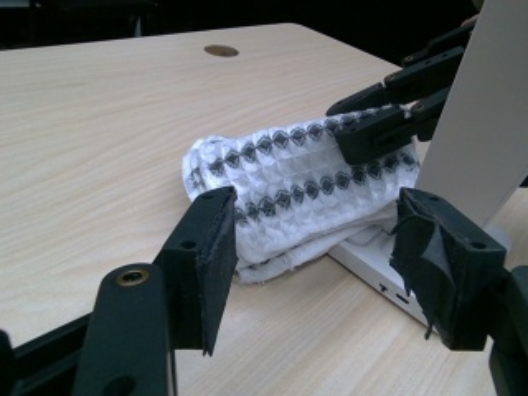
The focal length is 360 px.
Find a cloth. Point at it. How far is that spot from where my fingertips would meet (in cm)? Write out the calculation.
Where the fingertips would meet: at (319, 218), depth ≈ 11.2 cm
Cloth: at (292, 183), depth ≈ 20.9 cm
Forward = object depth - fingertip depth = 20.9 - 11.2 = 9.7 cm
Right of the fingertips ≈ -0.6 cm
Down from the fingertips ≈ -1.4 cm
Straight-line distance = √(forward² + right² + down²) = √(9.7² + (-0.6)² + (-1.4)²) = 9.8 cm
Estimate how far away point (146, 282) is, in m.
0.067
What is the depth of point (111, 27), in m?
1.698
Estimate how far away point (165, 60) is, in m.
0.456
